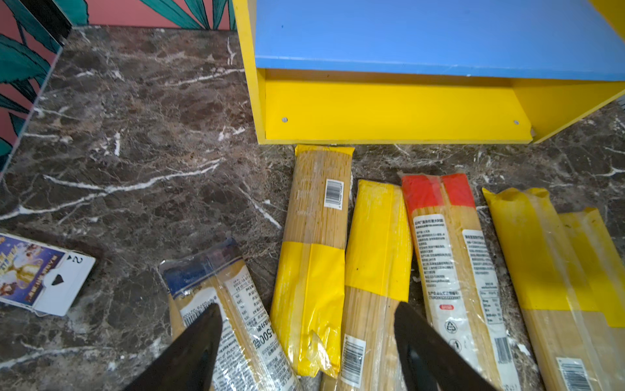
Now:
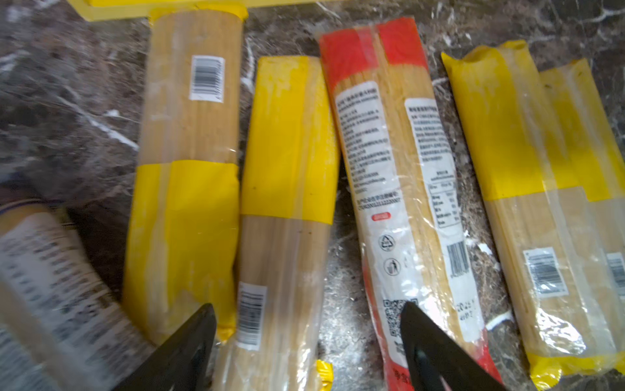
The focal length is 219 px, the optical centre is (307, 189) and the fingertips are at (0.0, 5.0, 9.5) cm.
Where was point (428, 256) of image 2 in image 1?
[481, 343]
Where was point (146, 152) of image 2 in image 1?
[292, 234]
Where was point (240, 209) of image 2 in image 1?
[345, 281]
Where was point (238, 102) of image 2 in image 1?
[347, 208]
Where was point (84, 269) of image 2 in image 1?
[262, 305]
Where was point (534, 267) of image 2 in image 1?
[567, 373]
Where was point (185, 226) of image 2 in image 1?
[317, 288]
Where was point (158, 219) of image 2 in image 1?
[299, 279]
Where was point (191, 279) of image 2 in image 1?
[319, 326]
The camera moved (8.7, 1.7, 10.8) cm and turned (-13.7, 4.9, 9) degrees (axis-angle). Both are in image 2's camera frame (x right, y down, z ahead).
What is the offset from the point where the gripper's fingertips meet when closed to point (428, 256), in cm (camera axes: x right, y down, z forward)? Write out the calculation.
Same point in image 1: (481, 343)
Lens distortion: small
Corrected for the turn = (481, 343) rotated by (13.7, -4.9, -9) degrees = (451, 247)
Parallax in x = 451 - 428 = 23 px
Pixels from centre = 451 - 307 = 144 px
Depth = (focal length * move right - pixels from centre * move ahead) / parallax = (219 * 8.7 - 144 * 10.8) / 23 = (1905.3 - 1555.2) / 23 = 350.1 / 23 = 15.2 cm
Right of the camera: about 8.4 cm
Down from the camera: about 4.3 cm
Offset = (right, down, depth) - fingertips = (8.4, 4.3, 15.2) - (0.0, 5.0, 9.5) = (8.4, -0.7, 5.7) cm
Between the fingers? no
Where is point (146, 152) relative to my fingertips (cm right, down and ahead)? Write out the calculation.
Same point in image 1: (292, 234)
Lens distortion: small
Corrected for the turn = (292, 234) rotated by (13.7, -4.9, -9) degrees = (277, 185)
Parallax in x = 277 - 146 = 131 px
Pixels from centre = 277 - 307 = -30 px
Depth = (focal length * move right - pixels from centre * move ahead) / parallax = (219 * 8.7 - (-30) * 10.8) / 131 = (1905.3 - (-324)) / 131 = 2229.3 / 131 = 17.0 cm
Right of the camera: about -12.5 cm
Down from the camera: about -2.7 cm
Offset = (right, down, depth) - fingertips = (-12.5, -2.7, 17.0) - (0.0, 5.0, 9.5) = (-12.5, -7.7, 7.5) cm
Between the fingers? no
